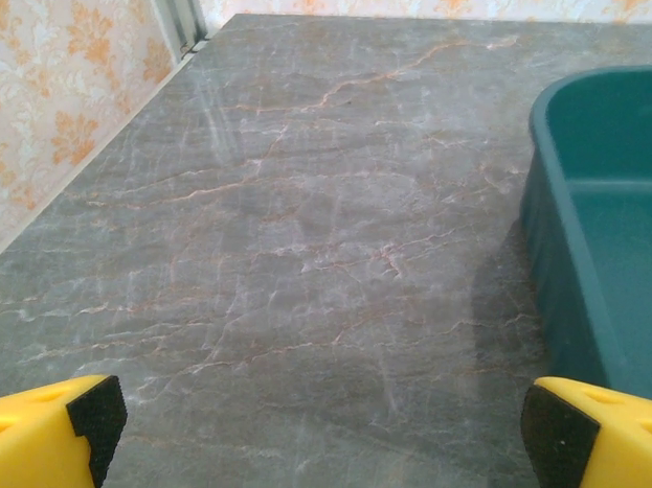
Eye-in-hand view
Question: What's the distance to the surface at 252,157 from the camera position?
Answer: 278mm.

Question: Tell me the distance between the surface at 299,274 and the surface at 405,439.
Answer: 92mm.

Question: Let me know the depth of the surface at 352,410.
Answer: 166mm.

Question: Depth-wise, the surface at 240,145 or the surface at 405,439: which comes first?
Answer: The surface at 405,439.

